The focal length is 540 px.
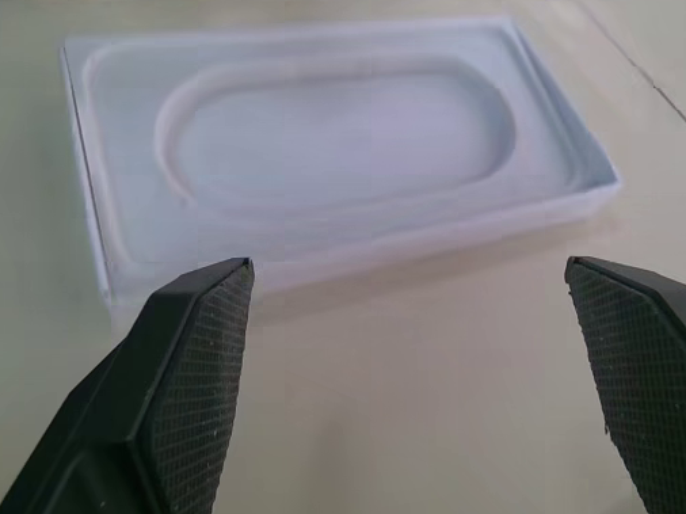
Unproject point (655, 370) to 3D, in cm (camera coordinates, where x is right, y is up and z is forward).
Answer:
(4.2, -1.5, 7.0)

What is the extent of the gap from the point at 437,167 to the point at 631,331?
5.89 inches

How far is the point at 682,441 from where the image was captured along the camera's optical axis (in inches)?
2.56

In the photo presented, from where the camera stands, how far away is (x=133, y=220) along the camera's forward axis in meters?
0.175

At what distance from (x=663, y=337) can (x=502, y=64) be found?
227 mm

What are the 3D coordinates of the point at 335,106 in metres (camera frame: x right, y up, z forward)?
(-0.003, 0.064, 0.225)

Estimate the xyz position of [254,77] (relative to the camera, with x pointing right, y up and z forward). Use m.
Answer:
(-0.037, 0.075, 0.222)

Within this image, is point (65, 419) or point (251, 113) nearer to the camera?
point (65, 419)

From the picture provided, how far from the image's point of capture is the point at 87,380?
63mm

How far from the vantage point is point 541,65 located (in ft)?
0.857

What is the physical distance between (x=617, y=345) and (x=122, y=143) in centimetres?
17.1

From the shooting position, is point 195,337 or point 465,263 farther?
point 465,263

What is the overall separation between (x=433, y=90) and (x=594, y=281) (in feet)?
0.576

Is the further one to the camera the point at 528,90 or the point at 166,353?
the point at 528,90

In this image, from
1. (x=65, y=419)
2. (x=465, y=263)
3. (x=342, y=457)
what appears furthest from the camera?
(x=465, y=263)

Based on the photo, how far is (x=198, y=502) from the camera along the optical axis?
0.072 metres

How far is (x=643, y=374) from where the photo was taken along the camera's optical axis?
0.073m

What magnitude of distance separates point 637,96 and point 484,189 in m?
0.137

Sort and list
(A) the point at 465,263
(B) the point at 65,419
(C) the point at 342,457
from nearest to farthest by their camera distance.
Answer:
(B) the point at 65,419
(C) the point at 342,457
(A) the point at 465,263

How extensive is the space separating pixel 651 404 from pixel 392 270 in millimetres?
115

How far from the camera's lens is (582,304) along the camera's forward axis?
0.314 feet

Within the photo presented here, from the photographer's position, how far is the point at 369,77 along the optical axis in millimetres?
240

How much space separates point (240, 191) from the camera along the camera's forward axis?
0.192m
